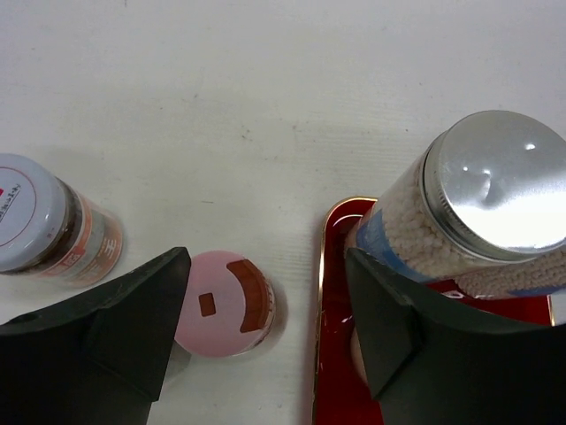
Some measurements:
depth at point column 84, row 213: 8 inches
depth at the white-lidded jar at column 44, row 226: 7 inches
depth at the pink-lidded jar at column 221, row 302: 6 inches
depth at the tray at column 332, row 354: 9 inches
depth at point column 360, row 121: 12 inches
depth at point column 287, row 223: 11 inches
